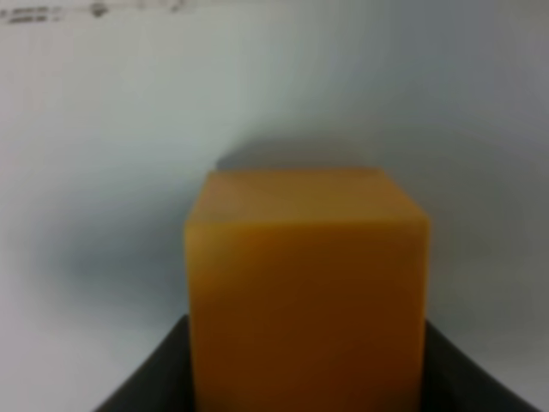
Need the farther of point 449,39 and point 283,351 from the camera.
Answer:
Point 449,39 is further.
What's the camera's distance to point 141,74? (Unit: cm)
Answer:
I'd say 12 centimeters.
How far is point 338,144 from me, looking through this camera? (Unit: cm)
Answer:
Point 338,144 sits about 12 centimeters away.
I'd like the distance from the camera to point 128,93. (Unit: cm)
Answer:
The camera is 12 centimeters from point 128,93.
Relative to the camera, is point 290,399 nearer than point 515,220? Write 1 for yes and 0 for no.
Answer:
1
how far away is point 449,39 from point 283,351
(Unit: cm)
Answer:
~8 centimeters
